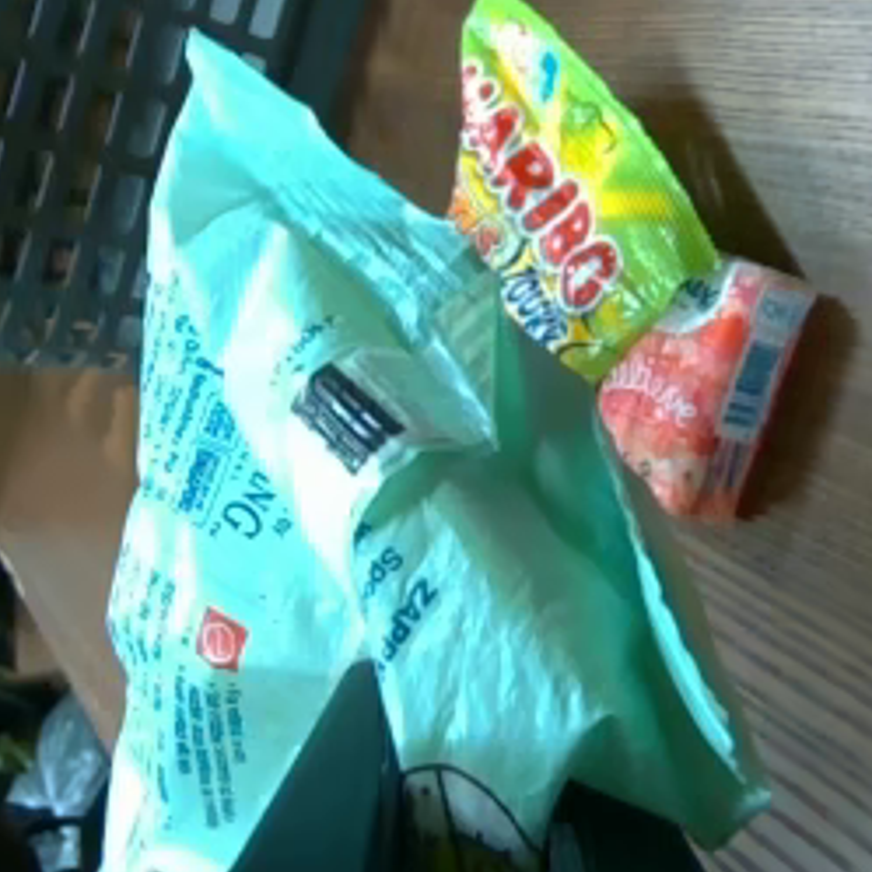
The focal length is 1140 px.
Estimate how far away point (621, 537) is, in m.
0.09
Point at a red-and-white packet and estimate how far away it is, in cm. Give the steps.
Location: (688, 390)
Endpoints: (625, 357), (767, 407)
Apparent size = sqrt((767 - 625)^2 + (407 - 357)^2) = 151 px
True size: about 4.4 cm
Depth = focal length * true size / apparent size = 1140 * 4.4 / 151 = 33.2 cm
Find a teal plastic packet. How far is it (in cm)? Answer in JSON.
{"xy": [393, 516], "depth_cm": 8.5}
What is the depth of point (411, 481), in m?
0.09
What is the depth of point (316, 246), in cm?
11.2
